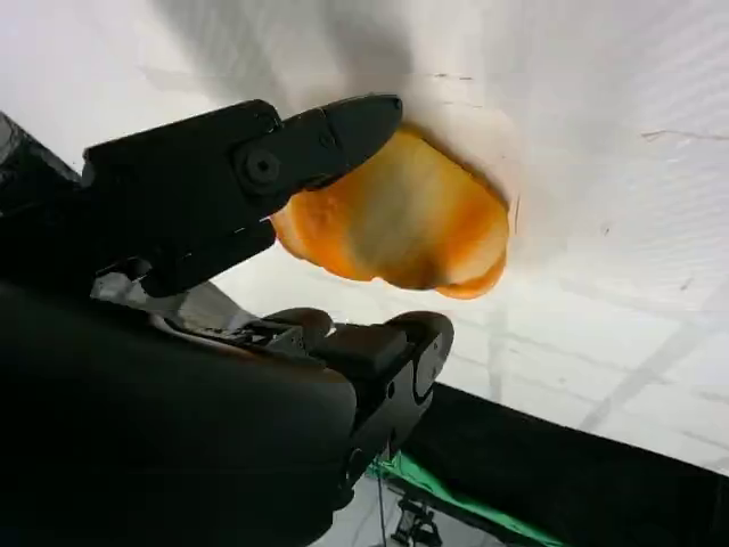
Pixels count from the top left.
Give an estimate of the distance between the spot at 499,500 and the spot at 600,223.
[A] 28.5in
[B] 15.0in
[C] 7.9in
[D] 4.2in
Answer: A
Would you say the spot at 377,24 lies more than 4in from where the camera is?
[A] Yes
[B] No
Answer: A
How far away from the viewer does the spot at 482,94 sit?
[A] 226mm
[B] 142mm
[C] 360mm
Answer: B
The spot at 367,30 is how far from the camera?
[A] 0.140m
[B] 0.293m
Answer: A
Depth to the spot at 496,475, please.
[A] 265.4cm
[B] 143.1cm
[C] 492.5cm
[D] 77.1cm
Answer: D
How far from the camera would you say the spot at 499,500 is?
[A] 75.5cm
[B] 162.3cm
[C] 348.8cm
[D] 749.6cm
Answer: A
